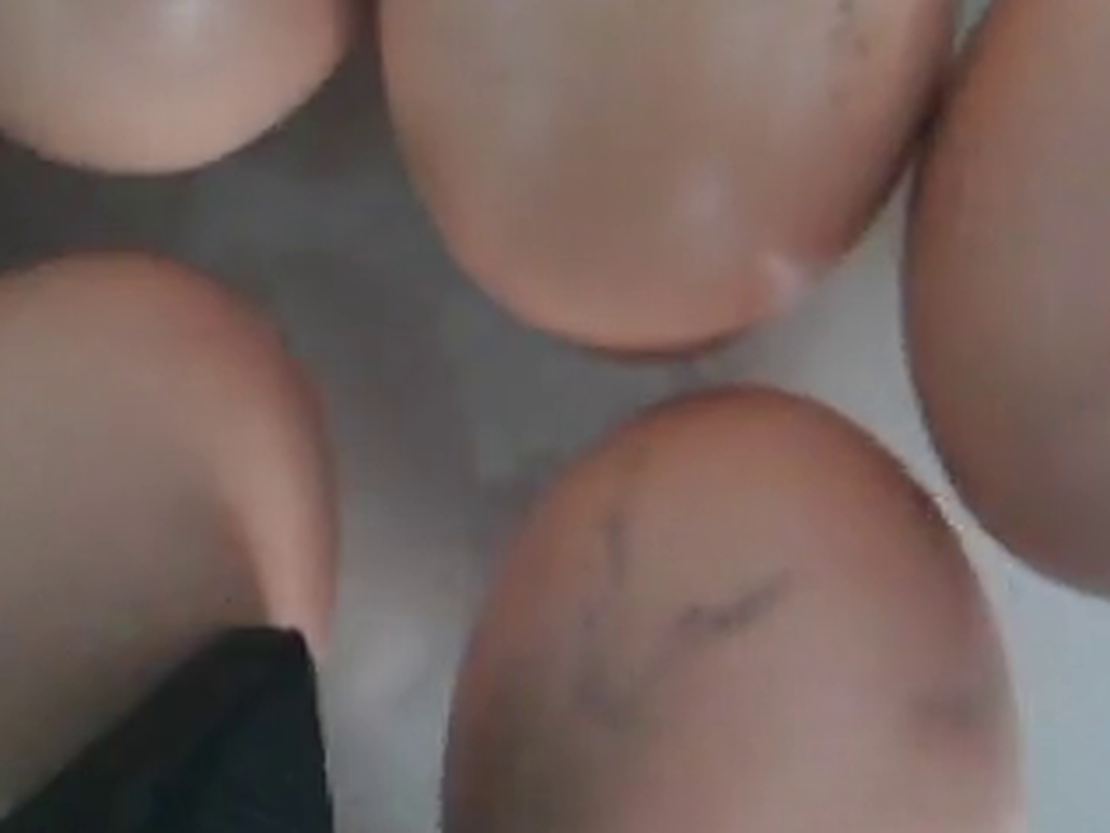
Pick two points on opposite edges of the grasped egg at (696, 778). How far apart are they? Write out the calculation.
True size ≈ 3.9 cm
Edge pixels: (446, 778), (1020, 778)
Size in pixels = 1020 - 446 = 574 px
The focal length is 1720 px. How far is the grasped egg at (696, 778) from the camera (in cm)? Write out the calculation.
Distance = focal length · true size / size in pixels = 1720 · 3.9 / 574 = 11.7 cm
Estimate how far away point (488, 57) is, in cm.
11.4
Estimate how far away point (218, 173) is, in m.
0.161
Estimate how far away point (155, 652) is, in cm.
11.5
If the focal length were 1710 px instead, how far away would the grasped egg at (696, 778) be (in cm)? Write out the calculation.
Distance = focal length · true size / size in pixels = 1710 · 3.9 / 574 = 11.6 cm
